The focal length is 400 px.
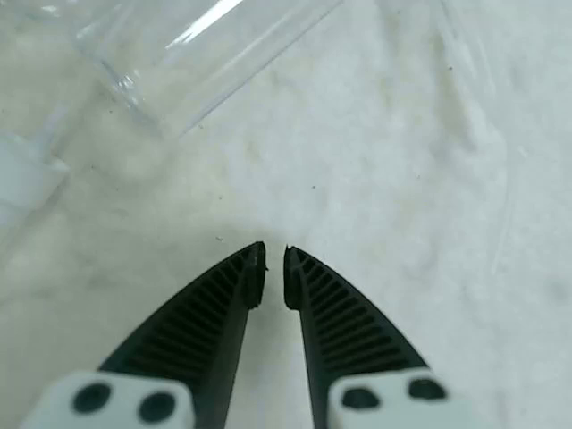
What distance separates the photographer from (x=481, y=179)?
0.509 ft

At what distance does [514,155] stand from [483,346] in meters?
0.074

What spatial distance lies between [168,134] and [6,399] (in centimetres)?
11.5

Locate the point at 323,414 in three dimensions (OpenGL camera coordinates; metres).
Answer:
(0.005, -0.039, -0.079)

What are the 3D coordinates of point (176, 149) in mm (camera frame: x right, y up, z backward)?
(-47, 25, -158)

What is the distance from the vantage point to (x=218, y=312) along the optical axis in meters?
0.103

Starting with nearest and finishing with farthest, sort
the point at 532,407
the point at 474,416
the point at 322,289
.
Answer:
the point at 474,416 < the point at 322,289 < the point at 532,407

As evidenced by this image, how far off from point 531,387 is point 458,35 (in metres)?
0.141

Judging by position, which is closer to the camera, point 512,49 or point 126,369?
point 126,369

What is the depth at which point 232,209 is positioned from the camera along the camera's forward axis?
15.4 centimetres

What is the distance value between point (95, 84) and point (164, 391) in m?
0.135

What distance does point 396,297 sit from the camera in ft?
0.498

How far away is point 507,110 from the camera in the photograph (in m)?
0.158

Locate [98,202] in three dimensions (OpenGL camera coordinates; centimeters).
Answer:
(-7.6, 0.5, -15.5)

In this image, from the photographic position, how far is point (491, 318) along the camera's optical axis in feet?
0.515

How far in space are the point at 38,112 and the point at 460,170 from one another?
6.57 inches

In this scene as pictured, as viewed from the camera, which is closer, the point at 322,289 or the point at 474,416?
the point at 474,416

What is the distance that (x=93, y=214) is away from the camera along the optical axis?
0.155 meters

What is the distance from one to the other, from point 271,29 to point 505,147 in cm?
10.3

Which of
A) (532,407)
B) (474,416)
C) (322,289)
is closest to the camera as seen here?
(474,416)

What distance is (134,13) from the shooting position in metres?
0.164

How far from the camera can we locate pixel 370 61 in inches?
6.33
